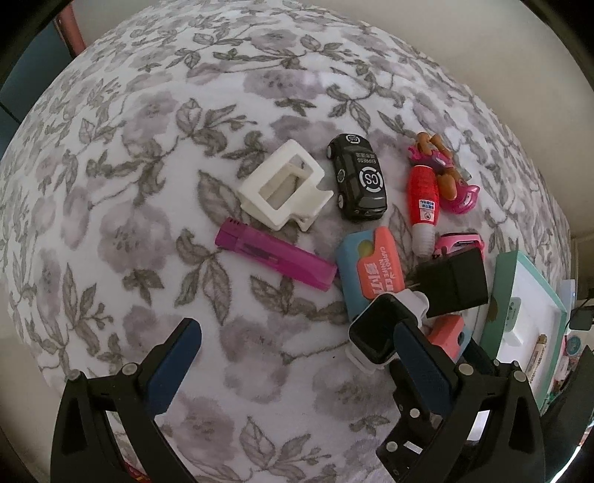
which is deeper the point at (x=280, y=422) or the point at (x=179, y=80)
point at (x=179, y=80)
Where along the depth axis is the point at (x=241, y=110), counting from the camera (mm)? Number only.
163
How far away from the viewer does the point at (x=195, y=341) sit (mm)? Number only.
98
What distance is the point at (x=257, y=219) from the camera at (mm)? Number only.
149
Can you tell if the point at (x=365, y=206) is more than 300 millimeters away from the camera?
no
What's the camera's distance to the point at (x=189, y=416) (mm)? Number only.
124
